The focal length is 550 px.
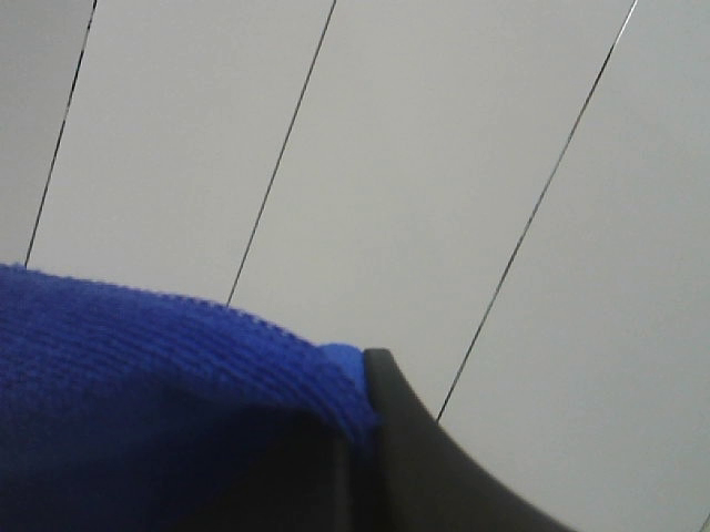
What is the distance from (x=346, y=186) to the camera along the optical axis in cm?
66.3

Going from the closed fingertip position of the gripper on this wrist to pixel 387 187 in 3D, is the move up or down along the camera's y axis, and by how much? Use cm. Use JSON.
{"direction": "up", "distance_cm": 10.1}

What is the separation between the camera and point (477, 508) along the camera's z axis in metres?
0.06

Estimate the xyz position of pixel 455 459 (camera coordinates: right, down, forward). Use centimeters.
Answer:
(1.4, 2.9, 7.7)

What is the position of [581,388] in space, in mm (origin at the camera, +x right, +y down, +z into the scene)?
(268, 168, 662)

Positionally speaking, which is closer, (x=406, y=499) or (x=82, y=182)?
(x=406, y=499)

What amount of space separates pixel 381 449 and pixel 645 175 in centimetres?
60.3

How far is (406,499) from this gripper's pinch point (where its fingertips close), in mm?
55

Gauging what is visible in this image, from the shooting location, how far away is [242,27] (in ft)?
2.10

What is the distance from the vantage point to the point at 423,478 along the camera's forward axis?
2.82 inches

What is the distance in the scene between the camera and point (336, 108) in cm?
64.3

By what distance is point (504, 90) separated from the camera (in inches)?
23.56

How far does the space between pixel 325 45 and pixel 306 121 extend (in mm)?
86

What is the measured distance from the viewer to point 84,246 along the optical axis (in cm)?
76.4

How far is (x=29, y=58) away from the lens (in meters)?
0.71

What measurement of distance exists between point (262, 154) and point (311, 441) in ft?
2.04

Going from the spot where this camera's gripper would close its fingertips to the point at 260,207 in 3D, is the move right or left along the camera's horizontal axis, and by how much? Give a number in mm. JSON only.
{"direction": "left", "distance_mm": 119}

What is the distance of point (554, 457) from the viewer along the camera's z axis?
0.69 m

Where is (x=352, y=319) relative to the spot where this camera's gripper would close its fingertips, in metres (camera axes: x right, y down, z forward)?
(-0.004, 0.061, 0.582)

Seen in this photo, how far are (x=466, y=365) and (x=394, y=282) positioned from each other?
0.14 m

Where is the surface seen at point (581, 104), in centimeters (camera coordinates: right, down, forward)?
(23.7, -14.9, 58.6)

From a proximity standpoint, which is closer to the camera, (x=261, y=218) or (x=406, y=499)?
(x=406, y=499)

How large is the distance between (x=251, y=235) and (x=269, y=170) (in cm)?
8.9

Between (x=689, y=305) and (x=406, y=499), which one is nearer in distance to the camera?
(x=406, y=499)

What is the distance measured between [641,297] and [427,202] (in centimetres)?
25.9
